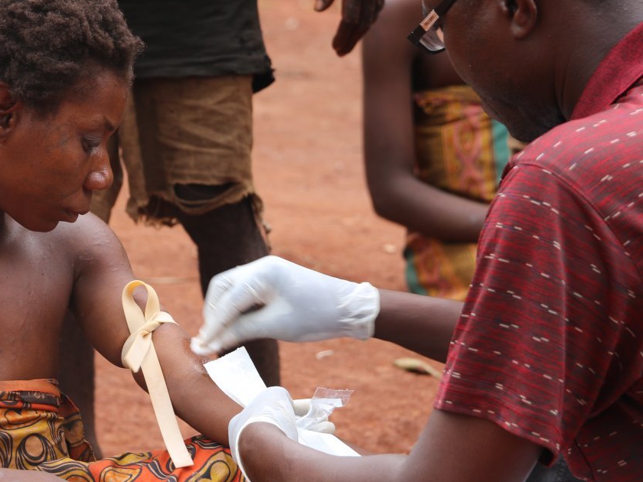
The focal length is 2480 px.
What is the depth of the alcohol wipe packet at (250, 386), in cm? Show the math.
Edges: (205, 364), (358, 455)
Physical size ≈ 19.0 cm
Size in the image = √((358 - 205)² + (455 - 364)²) = 178 px
Depth = focal length · physical size / size in the image = 2480 · 19.0 / 178 = 264.7 cm
